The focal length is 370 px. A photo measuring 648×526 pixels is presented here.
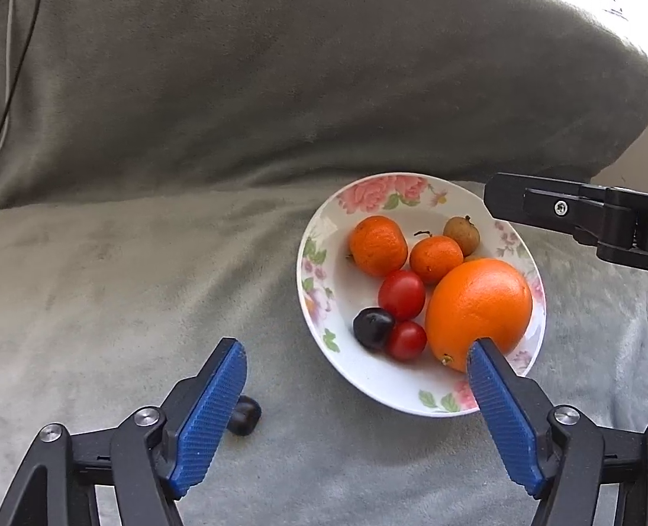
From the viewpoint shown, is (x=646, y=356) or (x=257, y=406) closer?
(x=257, y=406)

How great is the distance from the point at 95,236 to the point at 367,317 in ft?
0.679

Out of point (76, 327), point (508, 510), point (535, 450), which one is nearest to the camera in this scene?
point (535, 450)

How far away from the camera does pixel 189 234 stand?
0.251 meters

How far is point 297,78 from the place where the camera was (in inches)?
9.13

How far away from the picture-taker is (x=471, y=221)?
268 millimetres

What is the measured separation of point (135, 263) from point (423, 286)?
0.648 ft

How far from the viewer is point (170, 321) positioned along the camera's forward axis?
21.8cm

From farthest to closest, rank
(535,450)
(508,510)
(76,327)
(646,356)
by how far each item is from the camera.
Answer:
(646,356) → (76,327) → (508,510) → (535,450)

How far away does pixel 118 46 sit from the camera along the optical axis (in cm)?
17.8

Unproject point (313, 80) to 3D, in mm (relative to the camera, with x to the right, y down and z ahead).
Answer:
(-10, -128, 235)

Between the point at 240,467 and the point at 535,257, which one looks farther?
the point at 535,257

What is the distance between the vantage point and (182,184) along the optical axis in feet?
0.955

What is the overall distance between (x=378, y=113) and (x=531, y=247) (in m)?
0.181

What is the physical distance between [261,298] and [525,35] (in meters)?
0.272

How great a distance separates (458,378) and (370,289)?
8.4cm

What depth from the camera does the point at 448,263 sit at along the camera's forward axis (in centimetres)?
23.0

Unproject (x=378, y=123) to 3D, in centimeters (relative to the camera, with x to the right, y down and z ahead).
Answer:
(4.2, -11.2, 27.5)

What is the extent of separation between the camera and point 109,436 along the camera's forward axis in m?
0.071

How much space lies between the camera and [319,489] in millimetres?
180

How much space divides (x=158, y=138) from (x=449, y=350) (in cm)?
25.9

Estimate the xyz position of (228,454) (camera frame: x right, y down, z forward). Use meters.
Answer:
(-0.057, 0.110, 0.184)

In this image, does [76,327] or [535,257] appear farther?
[535,257]
